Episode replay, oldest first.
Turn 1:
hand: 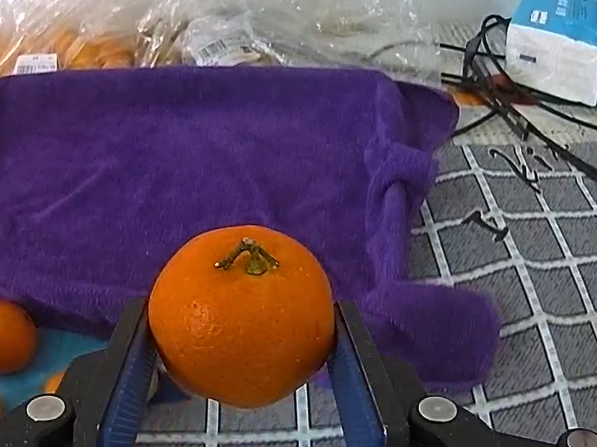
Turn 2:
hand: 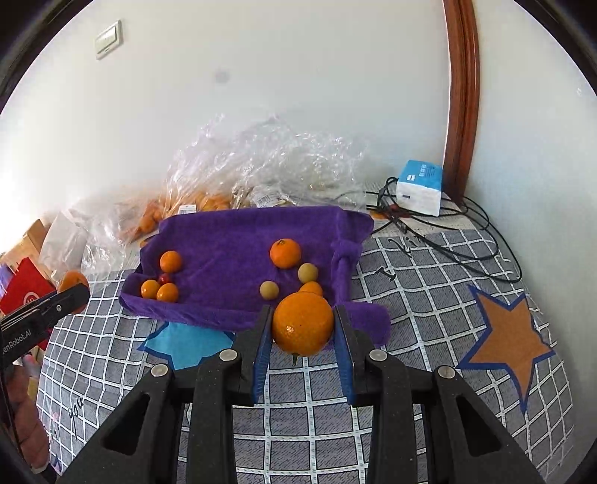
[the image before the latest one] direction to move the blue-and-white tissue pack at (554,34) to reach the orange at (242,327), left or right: left
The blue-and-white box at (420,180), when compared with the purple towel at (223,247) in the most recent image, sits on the right.
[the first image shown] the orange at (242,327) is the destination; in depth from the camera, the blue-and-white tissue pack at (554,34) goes closer
